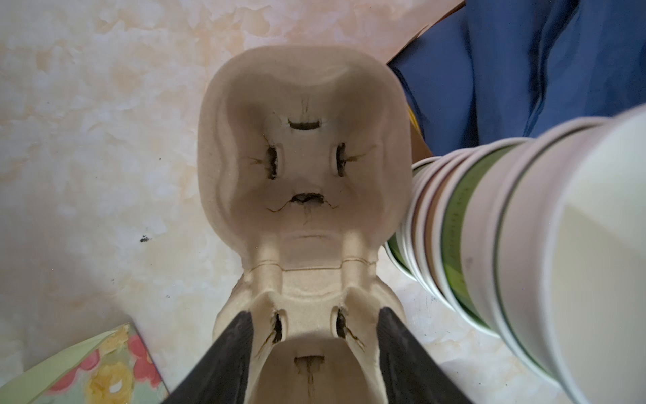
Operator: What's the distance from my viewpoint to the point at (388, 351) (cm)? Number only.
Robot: 8.3
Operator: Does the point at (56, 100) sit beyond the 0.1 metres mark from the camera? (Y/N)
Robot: Y.
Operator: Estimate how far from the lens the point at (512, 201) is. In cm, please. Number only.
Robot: 6.8
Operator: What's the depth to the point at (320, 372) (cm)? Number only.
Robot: 15.9
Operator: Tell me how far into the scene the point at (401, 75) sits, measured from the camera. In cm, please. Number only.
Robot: 19.7
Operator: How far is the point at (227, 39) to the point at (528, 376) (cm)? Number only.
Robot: 50.9
